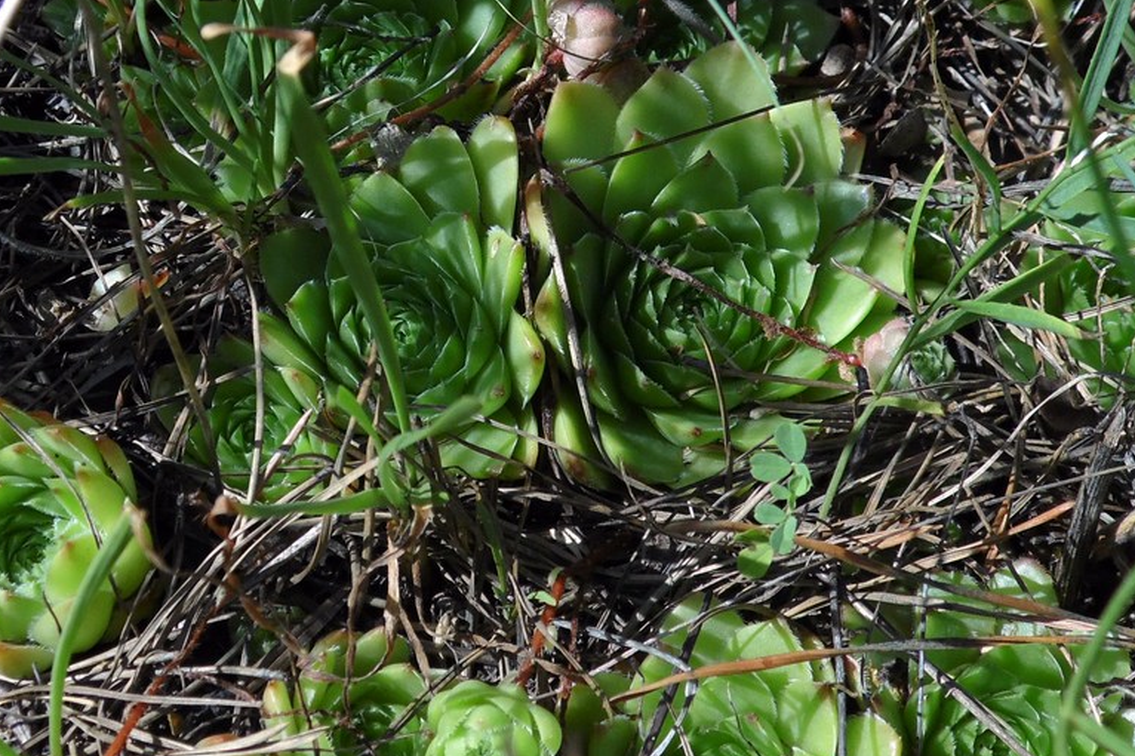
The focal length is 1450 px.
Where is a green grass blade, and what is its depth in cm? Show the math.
Location: (338, 221)
Opposite edges: (285, 54), (409, 424)
Size in the image = √((409 − 285)² + (424 − 54)²) = 390 px
True size ≈ 6.3 cm
Depth = focal length × true size / size in the image = 1450 × 6.3 / 390 = 23.4 cm
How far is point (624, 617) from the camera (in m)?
0.349
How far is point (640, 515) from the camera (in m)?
0.348
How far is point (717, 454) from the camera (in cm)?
35.0
